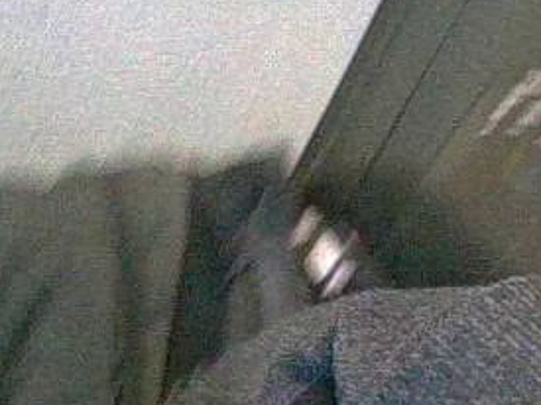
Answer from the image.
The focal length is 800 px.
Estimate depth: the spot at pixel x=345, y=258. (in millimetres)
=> The depth is 353 millimetres.
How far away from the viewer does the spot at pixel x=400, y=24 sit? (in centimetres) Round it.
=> It's roughly 35 centimetres from the lens.
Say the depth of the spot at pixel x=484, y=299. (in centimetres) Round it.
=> The depth is 9 centimetres.
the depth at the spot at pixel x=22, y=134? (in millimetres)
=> 488 millimetres, roughly.
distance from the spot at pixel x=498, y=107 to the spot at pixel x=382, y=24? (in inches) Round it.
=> Roughly 3 inches in a straight line.
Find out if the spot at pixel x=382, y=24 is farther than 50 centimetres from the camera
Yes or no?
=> no
